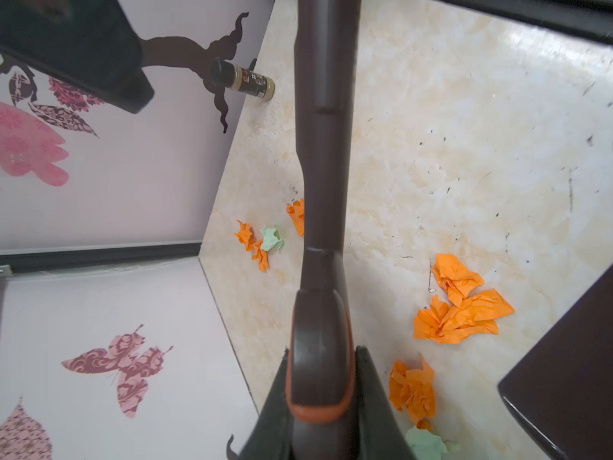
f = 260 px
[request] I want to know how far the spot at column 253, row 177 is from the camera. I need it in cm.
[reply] 55.2
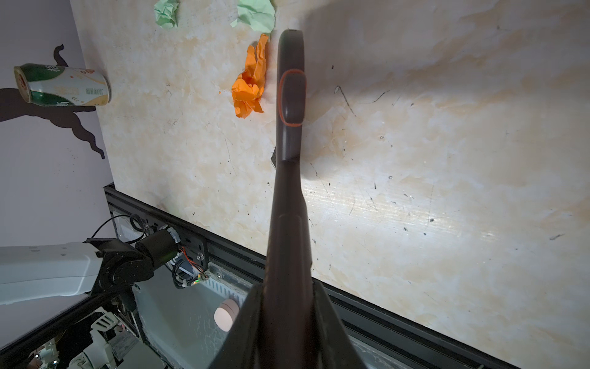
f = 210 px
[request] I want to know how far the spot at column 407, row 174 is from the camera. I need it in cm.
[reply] 20.3
